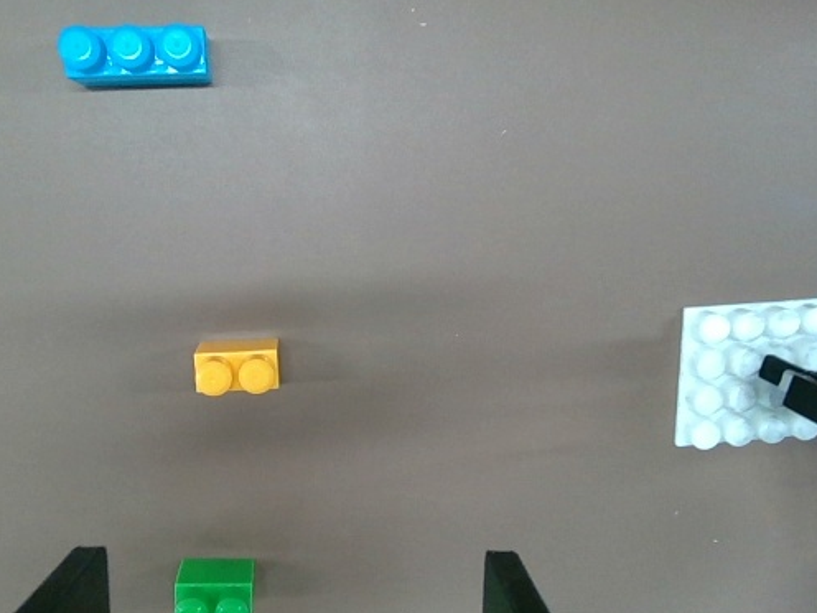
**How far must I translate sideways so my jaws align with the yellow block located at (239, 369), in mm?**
65 mm left.

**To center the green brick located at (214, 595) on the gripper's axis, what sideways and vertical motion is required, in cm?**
9.2 cm left / 19.0 cm down.

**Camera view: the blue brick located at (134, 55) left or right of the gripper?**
Left.

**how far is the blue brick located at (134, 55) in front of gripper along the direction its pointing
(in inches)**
10.8 in.

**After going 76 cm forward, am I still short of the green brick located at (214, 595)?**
No.

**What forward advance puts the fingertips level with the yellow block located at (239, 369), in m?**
0.317 m.

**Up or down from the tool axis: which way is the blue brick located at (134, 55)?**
Up.

